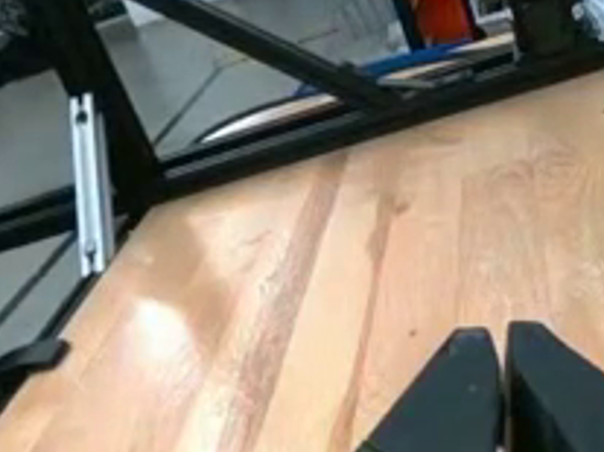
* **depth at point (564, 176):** 0.556m
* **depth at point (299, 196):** 0.704m
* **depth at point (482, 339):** 0.098m
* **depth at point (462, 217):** 0.564m
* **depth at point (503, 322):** 0.444m
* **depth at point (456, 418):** 0.078m
